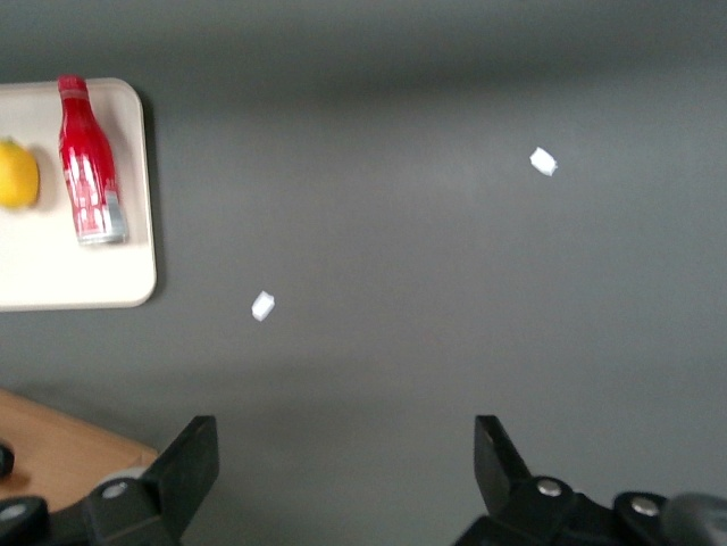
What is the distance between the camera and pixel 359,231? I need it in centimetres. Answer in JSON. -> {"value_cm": 53.1}
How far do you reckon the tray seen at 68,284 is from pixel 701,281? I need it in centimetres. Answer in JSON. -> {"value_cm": 77.9}
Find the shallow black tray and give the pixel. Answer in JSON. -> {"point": null}
